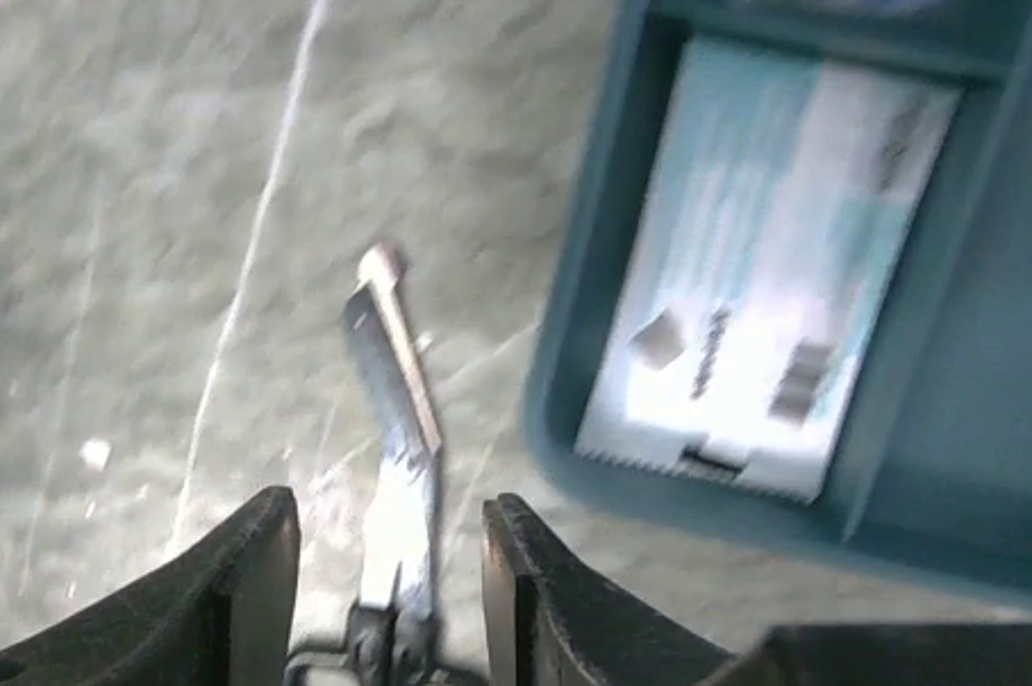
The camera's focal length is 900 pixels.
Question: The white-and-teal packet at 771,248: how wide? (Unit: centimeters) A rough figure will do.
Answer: 6 centimeters, roughly.

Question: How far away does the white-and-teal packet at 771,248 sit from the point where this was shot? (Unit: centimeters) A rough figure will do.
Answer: The depth is 20 centimeters.

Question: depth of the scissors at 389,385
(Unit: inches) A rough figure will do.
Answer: Maybe 9 inches.

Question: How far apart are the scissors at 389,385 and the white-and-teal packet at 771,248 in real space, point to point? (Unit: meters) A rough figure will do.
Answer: Somewhere around 0.10 meters.

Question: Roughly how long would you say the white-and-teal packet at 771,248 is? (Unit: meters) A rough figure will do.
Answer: Estimated 0.10 meters.

